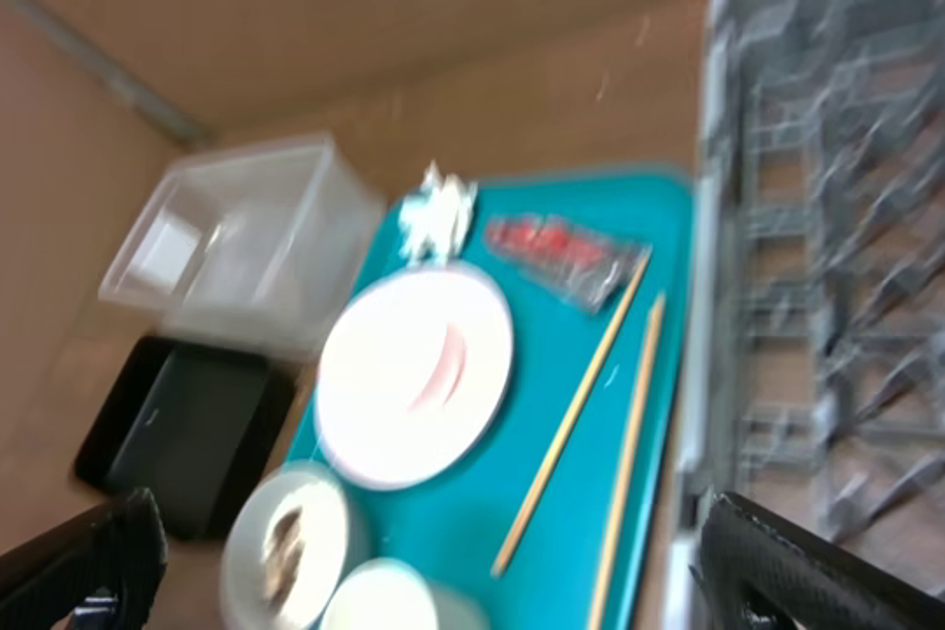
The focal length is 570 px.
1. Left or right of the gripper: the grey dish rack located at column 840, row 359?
right
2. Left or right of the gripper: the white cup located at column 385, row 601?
left
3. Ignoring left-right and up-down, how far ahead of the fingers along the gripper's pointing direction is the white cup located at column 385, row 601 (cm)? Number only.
14.2
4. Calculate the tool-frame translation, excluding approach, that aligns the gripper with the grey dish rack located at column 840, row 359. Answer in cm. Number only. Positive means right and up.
(22.2, -7.9)
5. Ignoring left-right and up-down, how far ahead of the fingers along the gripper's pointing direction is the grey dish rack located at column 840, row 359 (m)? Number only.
0.198
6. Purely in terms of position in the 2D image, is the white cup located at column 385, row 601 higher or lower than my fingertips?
lower
